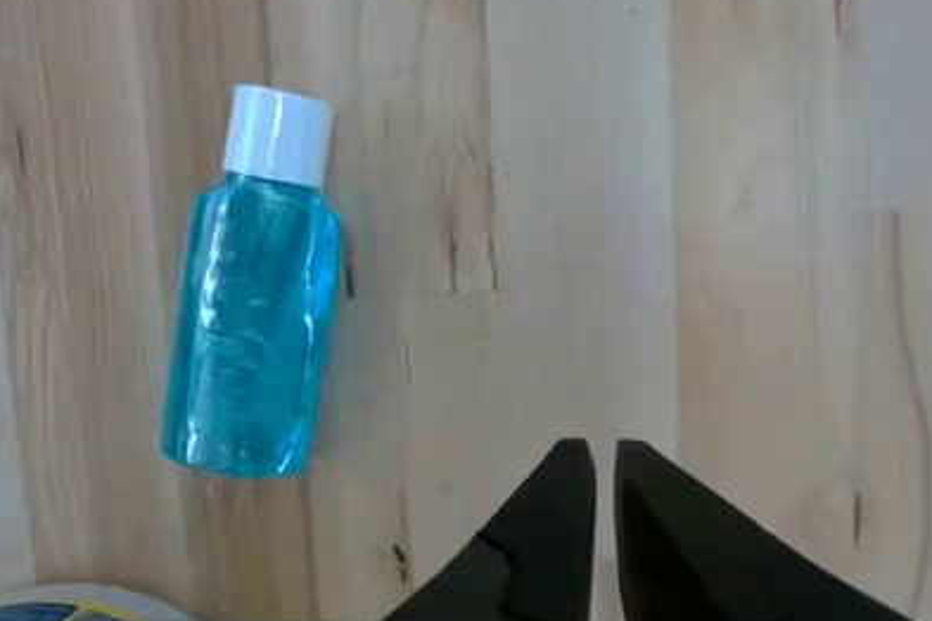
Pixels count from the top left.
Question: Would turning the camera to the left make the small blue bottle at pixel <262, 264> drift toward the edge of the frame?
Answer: no

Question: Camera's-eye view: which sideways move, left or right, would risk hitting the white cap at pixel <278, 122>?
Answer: left

